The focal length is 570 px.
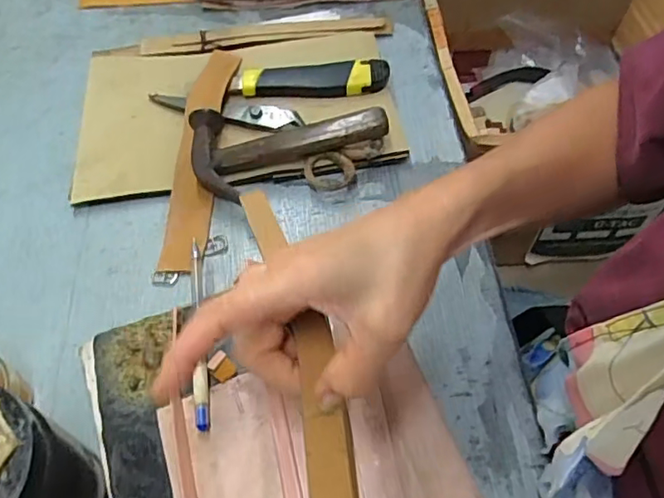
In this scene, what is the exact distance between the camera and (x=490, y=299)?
1.447 feet

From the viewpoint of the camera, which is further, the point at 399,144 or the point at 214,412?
the point at 399,144

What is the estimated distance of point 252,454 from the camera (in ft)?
1.124

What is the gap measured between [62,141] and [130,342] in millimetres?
271

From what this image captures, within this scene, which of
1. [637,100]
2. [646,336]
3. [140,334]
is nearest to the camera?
[646,336]

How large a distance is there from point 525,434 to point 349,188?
0.790 feet

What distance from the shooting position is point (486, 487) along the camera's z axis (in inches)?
14.55

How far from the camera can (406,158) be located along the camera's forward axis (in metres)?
0.516

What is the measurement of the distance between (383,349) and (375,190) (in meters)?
0.251

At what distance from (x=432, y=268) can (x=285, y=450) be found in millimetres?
146

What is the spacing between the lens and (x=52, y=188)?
1.720 ft

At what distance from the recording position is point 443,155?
1.720ft

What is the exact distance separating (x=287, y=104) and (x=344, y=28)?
0.135 m

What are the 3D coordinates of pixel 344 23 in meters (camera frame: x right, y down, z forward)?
(0.014, -0.244, 0.619)

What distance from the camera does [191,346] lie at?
0.868ft

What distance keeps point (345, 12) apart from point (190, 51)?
0.176 metres

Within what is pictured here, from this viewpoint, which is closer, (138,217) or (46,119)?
(138,217)

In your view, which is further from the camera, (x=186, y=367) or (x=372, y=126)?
(x=372, y=126)

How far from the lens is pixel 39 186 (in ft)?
1.735

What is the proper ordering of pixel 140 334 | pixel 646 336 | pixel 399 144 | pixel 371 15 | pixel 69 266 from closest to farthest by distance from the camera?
pixel 646 336
pixel 140 334
pixel 69 266
pixel 399 144
pixel 371 15

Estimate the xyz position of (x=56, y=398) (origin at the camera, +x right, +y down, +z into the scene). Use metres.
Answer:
(-0.196, 0.107, 0.408)

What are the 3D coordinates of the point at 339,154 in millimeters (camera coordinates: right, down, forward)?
(6, -82, 497)

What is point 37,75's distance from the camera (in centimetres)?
60.2
